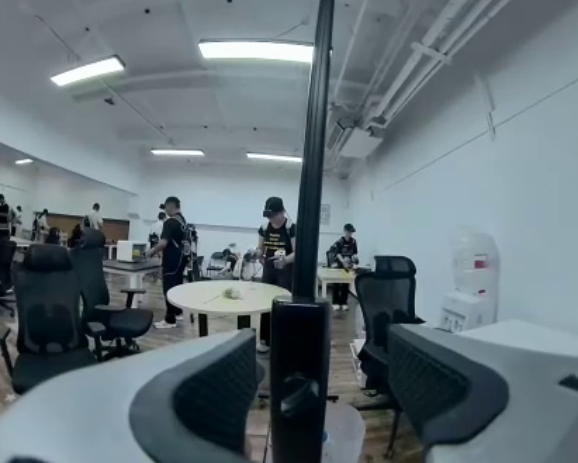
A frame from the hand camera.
Estimate the distance from the camera to point [416, 225].
A: 2.3 m
B: 6.4 m
C: 3.8 m
A
Estimate the distance from the camera to point [252, 296].
A: 2.5 m
B: 1.7 m
C: 3.8 m
B
Estimate the distance from the camera to point [446, 158].
A: 2.7 m
B: 1.7 m
B
Estimate the distance from the camera to point [428, 176].
A: 3.2 m
B: 2.1 m
C: 4.9 m
D: 7.5 m
B
Estimate the distance from the camera to point [201, 310].
A: 0.7 m
B: 4.2 m
C: 2.3 m
D: 1.3 m
D
Estimate the distance from the camera to point [454, 158].
A: 3.1 m
B: 1.6 m
B
So how far away from us is point [146, 189] in this picture?
A: 1.2 m
B: 3.2 m
C: 5.3 m
D: 2.0 m
C
